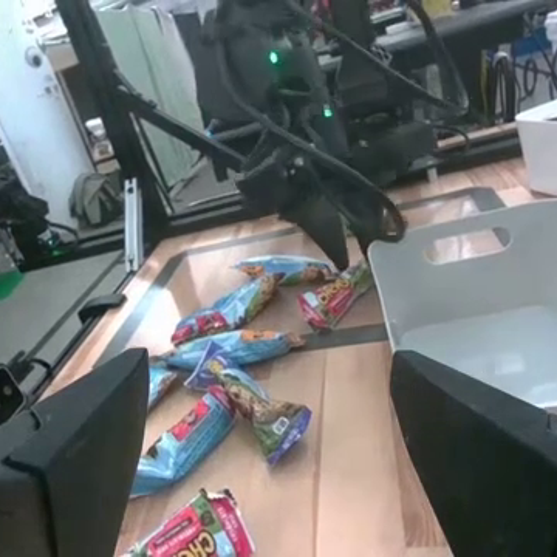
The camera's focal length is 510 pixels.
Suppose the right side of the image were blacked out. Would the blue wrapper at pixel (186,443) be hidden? no
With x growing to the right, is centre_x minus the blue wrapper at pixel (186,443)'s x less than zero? no
